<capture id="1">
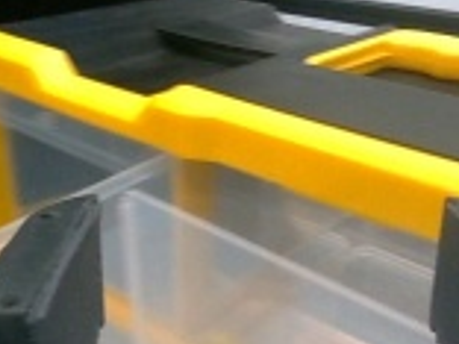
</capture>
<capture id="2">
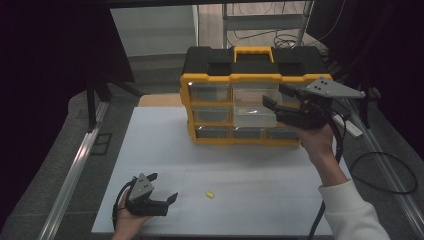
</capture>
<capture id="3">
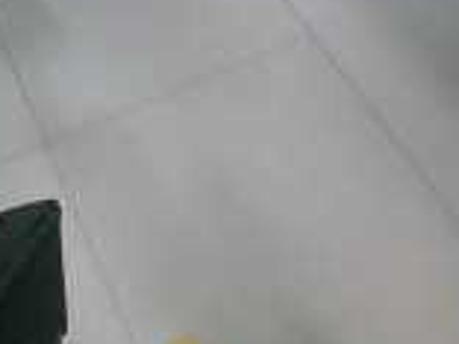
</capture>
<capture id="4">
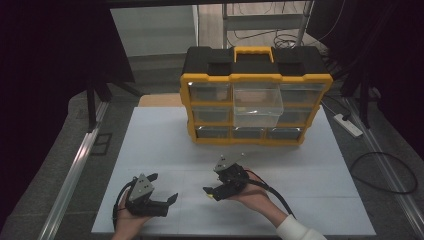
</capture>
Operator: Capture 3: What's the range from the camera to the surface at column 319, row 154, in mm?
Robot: 190 mm.
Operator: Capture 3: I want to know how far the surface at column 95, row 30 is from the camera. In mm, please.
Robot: 220 mm.
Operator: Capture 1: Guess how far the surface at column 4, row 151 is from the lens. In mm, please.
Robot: 294 mm.
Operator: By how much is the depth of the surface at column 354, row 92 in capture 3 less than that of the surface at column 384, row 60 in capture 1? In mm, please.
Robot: 73 mm.
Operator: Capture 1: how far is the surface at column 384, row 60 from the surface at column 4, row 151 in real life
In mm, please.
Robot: 174 mm.
